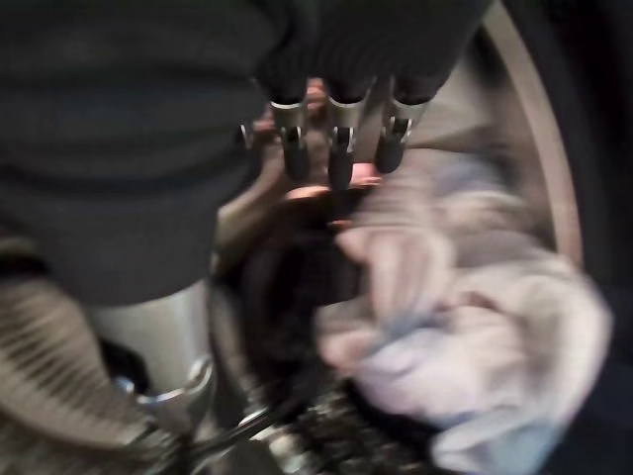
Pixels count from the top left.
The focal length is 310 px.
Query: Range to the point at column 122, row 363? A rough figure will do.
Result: 3 inches
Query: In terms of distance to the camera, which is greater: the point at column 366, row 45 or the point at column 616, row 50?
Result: the point at column 616, row 50
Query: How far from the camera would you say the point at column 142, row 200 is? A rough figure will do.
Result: 2 inches
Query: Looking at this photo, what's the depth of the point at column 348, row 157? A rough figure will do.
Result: 6 inches
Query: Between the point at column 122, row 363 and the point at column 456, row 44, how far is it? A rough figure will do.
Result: 4 inches
